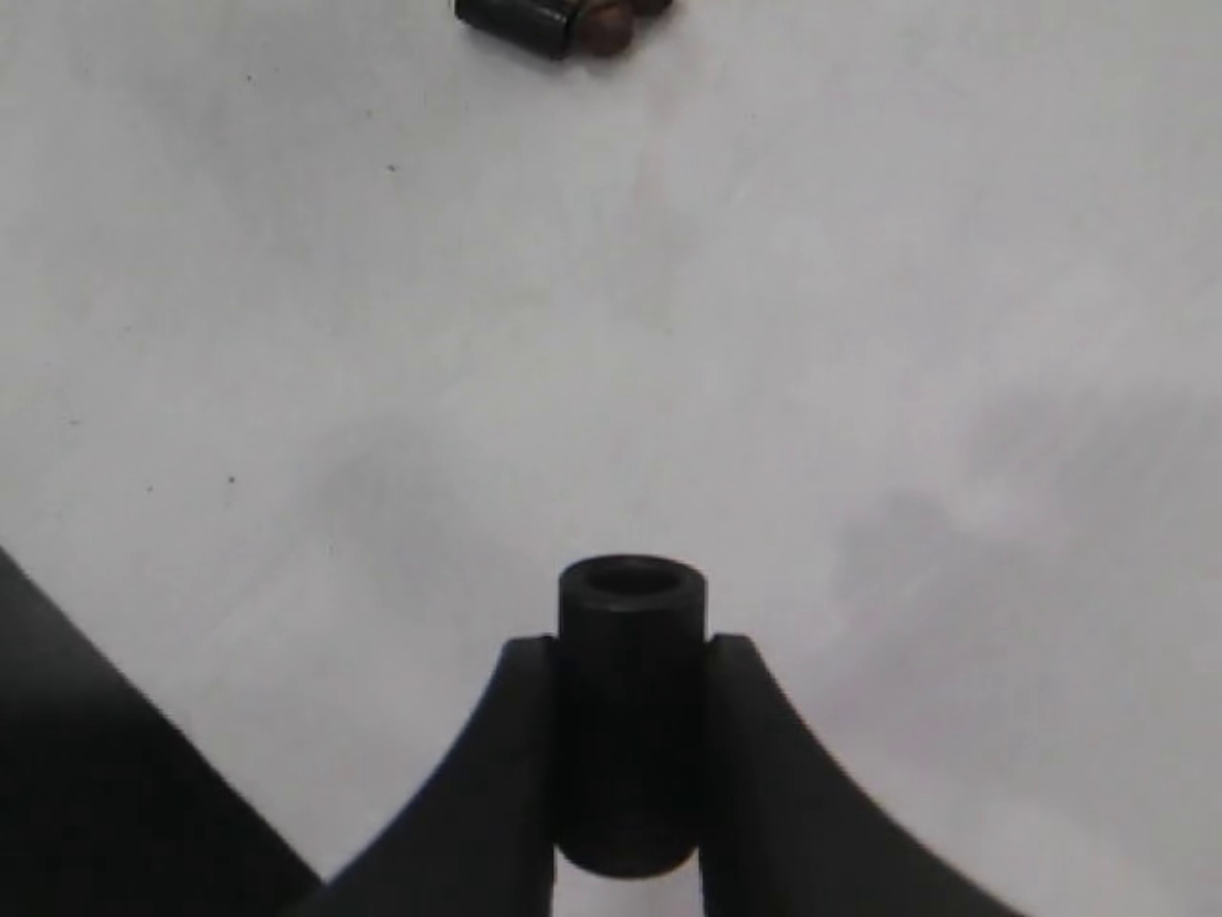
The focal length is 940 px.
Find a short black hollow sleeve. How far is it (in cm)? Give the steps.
Location: (631, 736)
Edge pixels: (631, 554), (631, 877)
Size in pixels = 877 - 554 = 323 px
Actual size ≈ 3.6 cm
Depth = focal length · actual size / size in pixels = 940 · 3.6 / 323 = 10.5 cm
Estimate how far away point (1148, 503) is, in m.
0.287
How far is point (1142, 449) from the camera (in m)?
0.288
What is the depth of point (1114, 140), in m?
0.295
